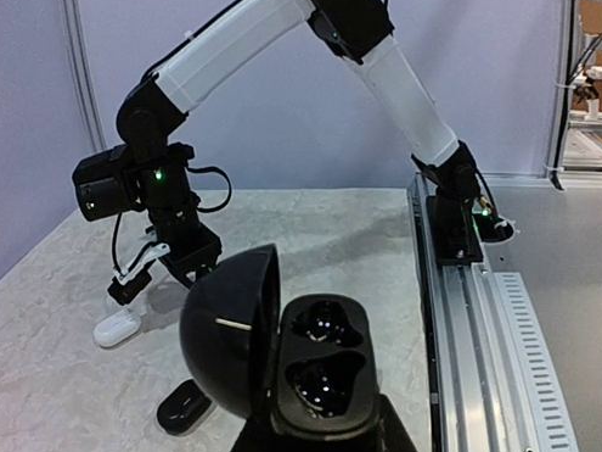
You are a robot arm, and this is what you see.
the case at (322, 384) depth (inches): 3.1
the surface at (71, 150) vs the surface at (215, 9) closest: surface at (215, 9)
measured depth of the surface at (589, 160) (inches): 32.2
